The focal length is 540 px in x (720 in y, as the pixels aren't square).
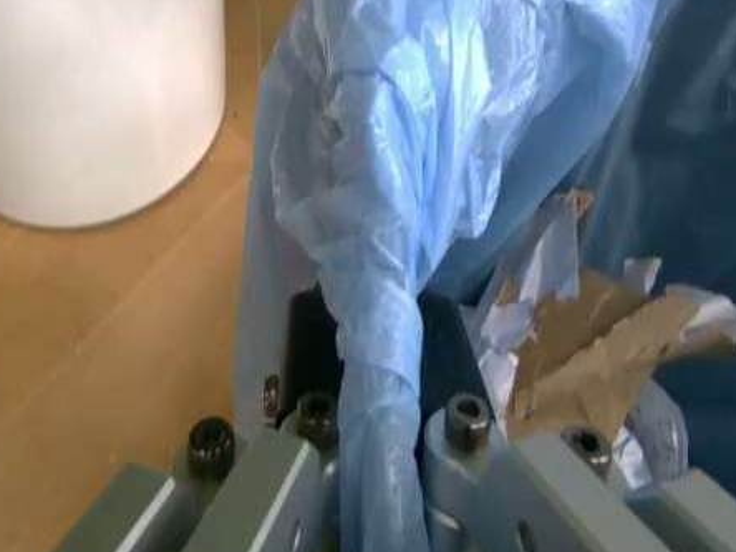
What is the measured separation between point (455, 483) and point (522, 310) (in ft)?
0.395

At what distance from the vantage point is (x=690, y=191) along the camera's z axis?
7.88 inches

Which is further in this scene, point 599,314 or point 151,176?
point 151,176

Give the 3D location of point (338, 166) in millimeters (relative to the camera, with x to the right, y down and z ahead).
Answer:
(-5, -15, 96)

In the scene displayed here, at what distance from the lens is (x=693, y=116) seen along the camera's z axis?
19.0cm

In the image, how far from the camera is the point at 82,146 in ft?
1.649

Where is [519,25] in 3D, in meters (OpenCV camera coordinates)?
(0.032, -0.040, 0.117)

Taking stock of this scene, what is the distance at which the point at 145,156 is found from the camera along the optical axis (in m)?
0.551

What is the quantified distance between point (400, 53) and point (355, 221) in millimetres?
24

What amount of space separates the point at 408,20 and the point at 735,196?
15.2 cm

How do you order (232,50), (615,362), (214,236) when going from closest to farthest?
1. (615,362)
2. (214,236)
3. (232,50)

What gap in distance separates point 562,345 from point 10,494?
1.550 feet

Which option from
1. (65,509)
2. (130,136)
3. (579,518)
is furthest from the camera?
(130,136)

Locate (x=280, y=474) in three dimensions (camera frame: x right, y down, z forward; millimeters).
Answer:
(-13, 21, 76)

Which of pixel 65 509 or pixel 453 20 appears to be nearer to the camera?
pixel 453 20

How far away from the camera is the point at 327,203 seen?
0.319 ft

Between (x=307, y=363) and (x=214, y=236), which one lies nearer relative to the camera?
(x=307, y=363)

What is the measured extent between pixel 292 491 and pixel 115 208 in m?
0.563

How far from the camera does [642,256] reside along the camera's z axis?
216 millimetres

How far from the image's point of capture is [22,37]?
0.418 meters

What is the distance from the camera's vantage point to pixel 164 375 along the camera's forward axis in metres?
0.515

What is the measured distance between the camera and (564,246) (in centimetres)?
20.0

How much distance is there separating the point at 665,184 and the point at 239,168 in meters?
0.520
